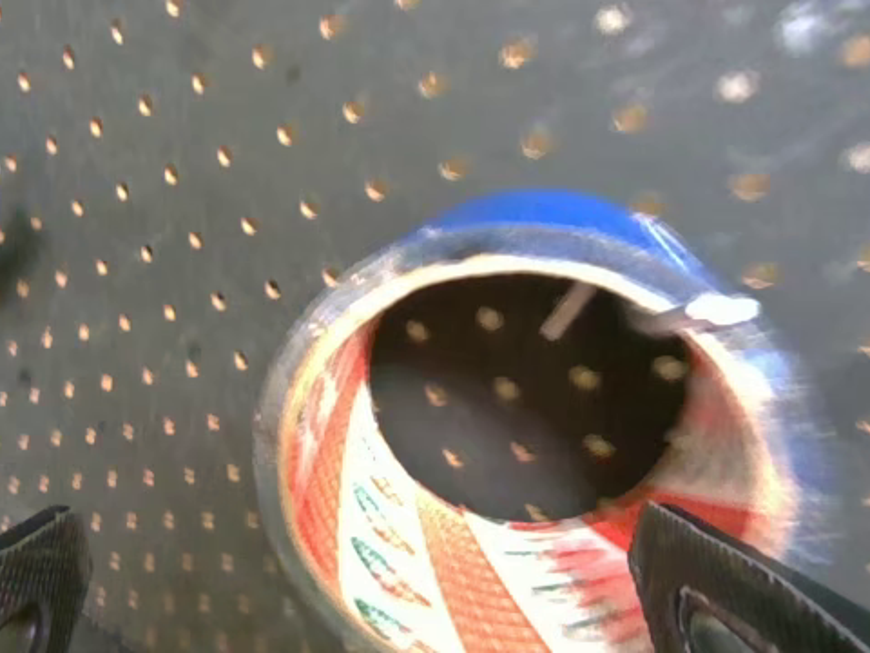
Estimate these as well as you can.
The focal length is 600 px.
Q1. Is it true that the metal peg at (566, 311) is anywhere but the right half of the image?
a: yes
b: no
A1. b

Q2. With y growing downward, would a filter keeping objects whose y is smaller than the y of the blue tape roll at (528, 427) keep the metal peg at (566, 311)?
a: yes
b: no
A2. a

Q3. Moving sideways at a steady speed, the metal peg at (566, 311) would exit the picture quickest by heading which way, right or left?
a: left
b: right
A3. b

